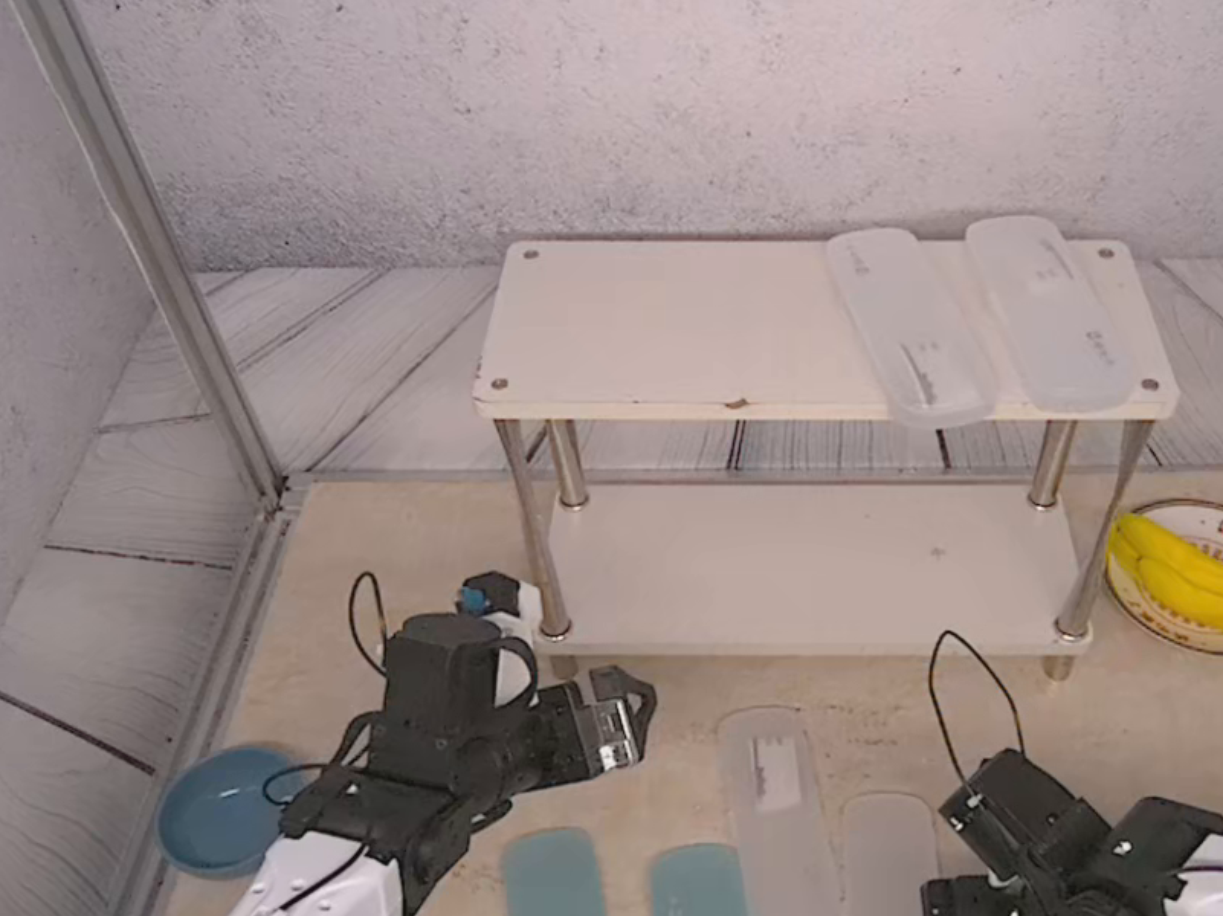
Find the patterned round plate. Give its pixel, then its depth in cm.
(1222, 532), 117.2 cm
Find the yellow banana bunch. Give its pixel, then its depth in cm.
(1208, 590), 106.2 cm
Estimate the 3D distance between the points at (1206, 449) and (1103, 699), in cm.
36.2
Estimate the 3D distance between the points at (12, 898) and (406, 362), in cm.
58.2
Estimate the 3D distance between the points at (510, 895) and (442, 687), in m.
0.364
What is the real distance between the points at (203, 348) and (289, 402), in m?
0.107
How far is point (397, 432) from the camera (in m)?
1.242
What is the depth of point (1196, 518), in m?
1.183
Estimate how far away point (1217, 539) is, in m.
1.168
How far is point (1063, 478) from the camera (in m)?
1.096
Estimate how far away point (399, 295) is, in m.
1.105
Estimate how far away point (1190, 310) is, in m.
1.123
